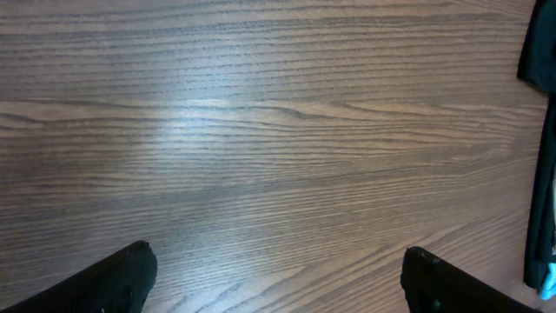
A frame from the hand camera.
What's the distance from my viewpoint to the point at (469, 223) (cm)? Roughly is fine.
About 39 centimetres
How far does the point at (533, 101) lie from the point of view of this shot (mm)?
About 428 millimetres
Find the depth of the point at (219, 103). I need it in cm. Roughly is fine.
About 23 centimetres
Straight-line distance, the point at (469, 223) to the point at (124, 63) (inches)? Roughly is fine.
About 18 inches
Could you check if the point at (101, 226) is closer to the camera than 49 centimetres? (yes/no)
Yes
